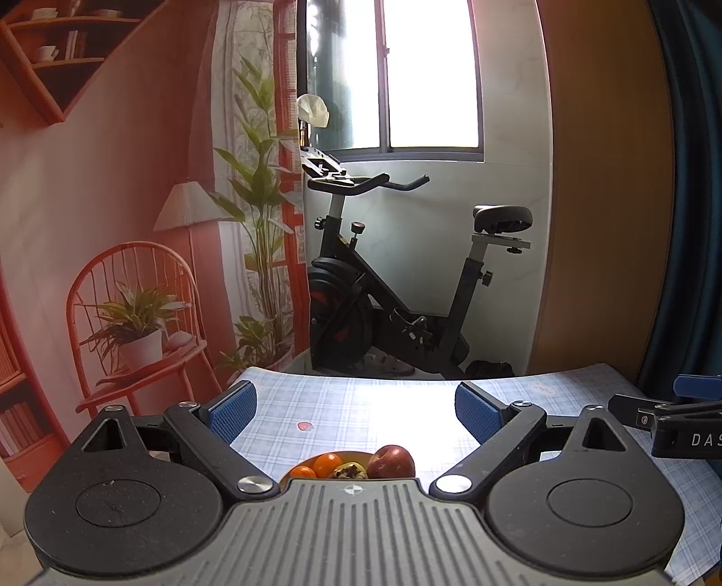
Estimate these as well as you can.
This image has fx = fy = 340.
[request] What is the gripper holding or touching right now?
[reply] Nothing; its jaws are open and empty.
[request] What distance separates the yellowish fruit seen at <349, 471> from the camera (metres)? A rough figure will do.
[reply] 0.38 metres
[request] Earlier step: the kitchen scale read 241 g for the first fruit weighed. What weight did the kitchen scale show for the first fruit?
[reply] 241 g
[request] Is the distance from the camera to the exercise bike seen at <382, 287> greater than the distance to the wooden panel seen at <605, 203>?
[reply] yes
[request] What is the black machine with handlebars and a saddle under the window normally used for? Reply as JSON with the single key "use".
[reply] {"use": "indoor cycling exercise"}
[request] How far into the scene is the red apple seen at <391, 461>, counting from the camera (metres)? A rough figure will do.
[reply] 0.35 metres
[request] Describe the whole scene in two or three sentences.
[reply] A gripper with blue pads is open in front of a table covered with a pale checked cloth, where some fruit sits in a bowl. Behind the table, a black exercise bike stands below a bright window. On the left is a reddish wall picture showing a chair, a lamp and plants, and a dark blue curtain hangs on the right.
